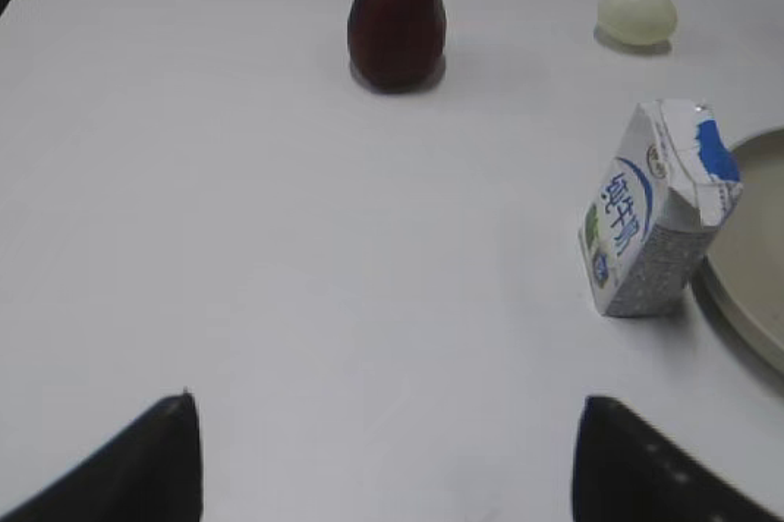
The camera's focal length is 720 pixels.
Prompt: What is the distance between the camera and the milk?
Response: Approx. 354 mm.

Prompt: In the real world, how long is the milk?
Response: Approx. 126 mm.

